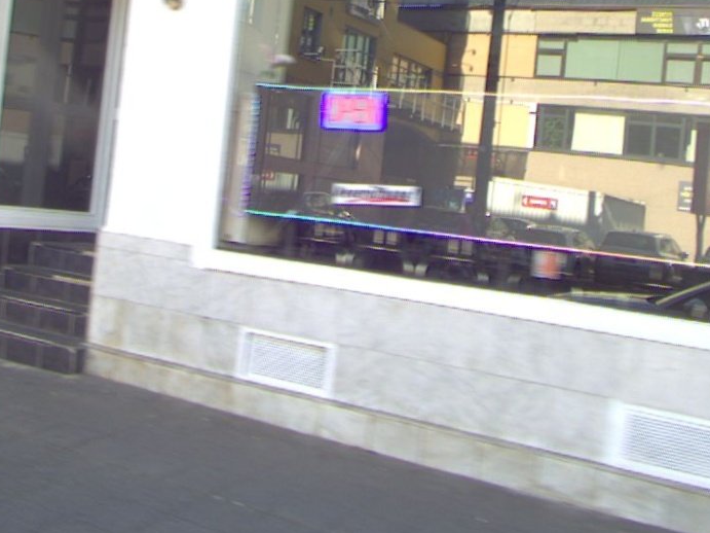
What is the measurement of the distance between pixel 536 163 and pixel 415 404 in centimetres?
137

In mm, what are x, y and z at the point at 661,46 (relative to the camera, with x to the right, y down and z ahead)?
(2993, -2086, 10165)

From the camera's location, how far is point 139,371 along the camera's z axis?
6.29m

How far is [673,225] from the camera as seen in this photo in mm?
4882

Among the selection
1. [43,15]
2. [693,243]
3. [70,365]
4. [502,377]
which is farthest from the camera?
[43,15]

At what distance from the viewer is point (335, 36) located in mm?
12192

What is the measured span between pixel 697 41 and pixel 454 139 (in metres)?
5.78

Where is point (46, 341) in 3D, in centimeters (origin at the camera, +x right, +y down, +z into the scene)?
(-204, 47, 657)

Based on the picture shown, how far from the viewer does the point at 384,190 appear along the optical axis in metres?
5.62

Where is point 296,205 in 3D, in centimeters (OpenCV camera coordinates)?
(-35, -35, 590)

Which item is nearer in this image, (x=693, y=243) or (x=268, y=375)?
(x=693, y=243)

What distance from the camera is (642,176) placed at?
16.3 ft

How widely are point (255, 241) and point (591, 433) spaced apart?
2352 millimetres

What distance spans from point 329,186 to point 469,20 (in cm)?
470

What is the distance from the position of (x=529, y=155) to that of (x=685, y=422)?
1.43 metres

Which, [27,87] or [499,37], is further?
[499,37]

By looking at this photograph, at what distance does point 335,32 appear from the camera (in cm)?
1219

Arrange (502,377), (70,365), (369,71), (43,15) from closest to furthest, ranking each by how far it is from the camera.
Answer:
(502,377) → (70,365) → (43,15) → (369,71)

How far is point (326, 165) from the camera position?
579cm

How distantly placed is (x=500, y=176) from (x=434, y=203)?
0.39 m

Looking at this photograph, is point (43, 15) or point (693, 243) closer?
point (693, 243)

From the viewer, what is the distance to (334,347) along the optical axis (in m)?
5.72

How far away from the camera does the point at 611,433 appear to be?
4968mm
